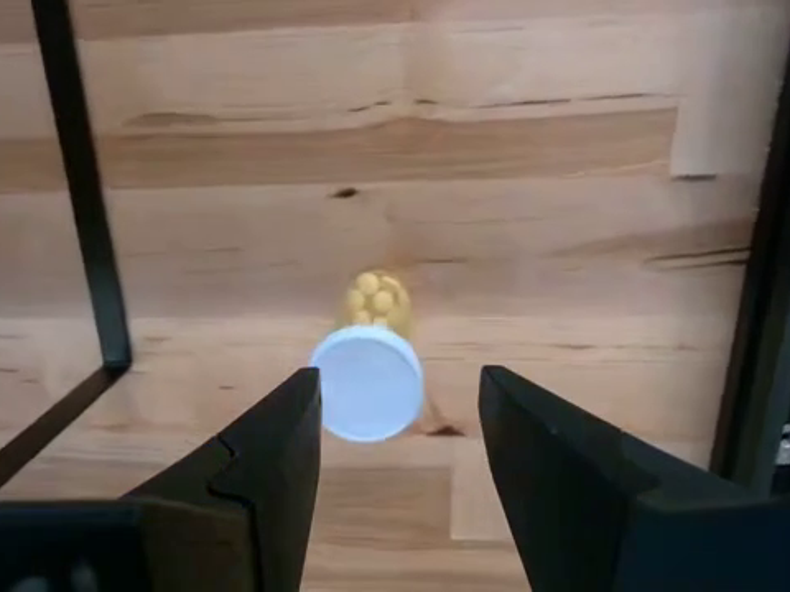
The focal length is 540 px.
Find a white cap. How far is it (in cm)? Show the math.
Position in the image: (367, 360)
Opposite edges: (358, 326), (381, 439)
Apparent size = sqrt((381 - 358)^2 + (439 - 326)^2) = 115 px
True size: about 2.7 cm
Depth = focal length * true size / apparent size = 540 * 2.7 / 115 = 12.7 cm
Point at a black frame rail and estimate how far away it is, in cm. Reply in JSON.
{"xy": [74, 125], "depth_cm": 17.0}
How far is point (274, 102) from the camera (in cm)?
16.2
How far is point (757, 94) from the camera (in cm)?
15.0
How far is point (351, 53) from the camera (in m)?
0.156
